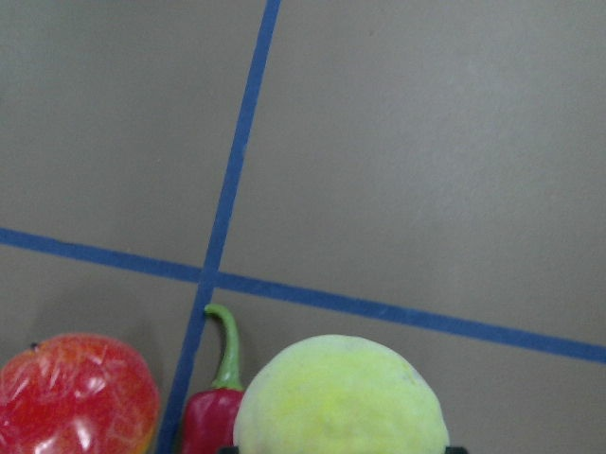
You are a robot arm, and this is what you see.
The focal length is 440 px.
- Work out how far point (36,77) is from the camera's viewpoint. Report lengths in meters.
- 0.306 m.
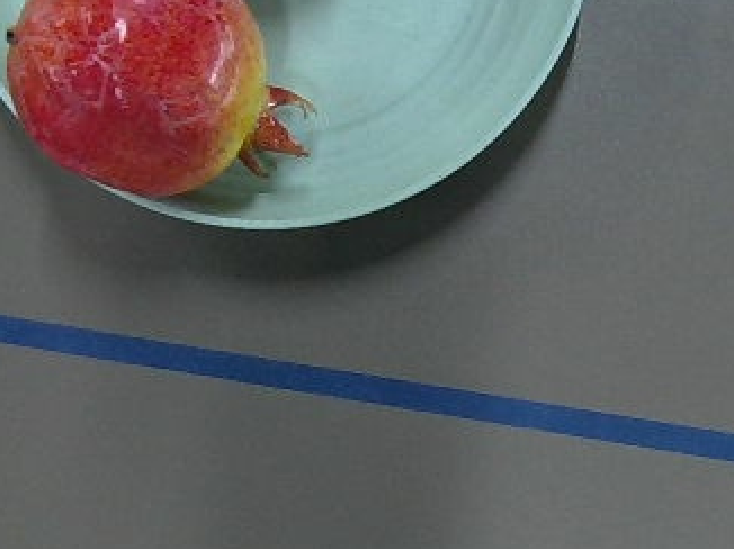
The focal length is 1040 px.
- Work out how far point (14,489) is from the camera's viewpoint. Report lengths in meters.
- 0.399 m.
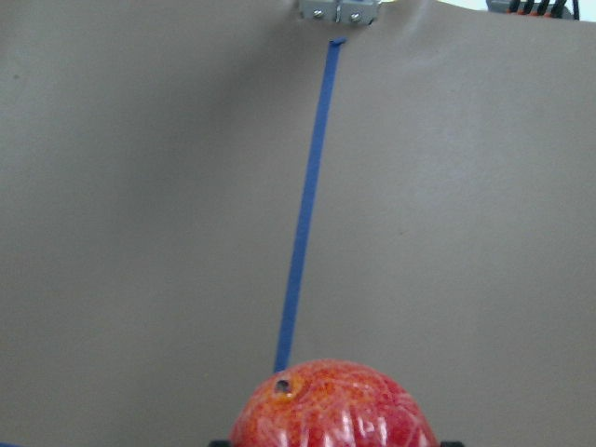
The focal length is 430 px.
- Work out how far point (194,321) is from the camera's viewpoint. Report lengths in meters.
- 0.313 m.
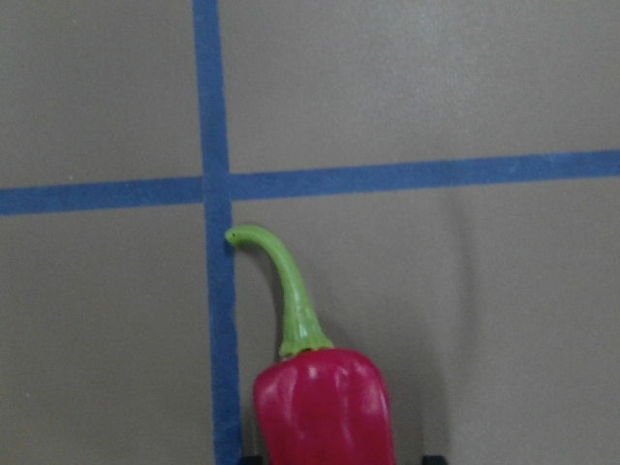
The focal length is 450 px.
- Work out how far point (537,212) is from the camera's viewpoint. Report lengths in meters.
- 0.164 m.
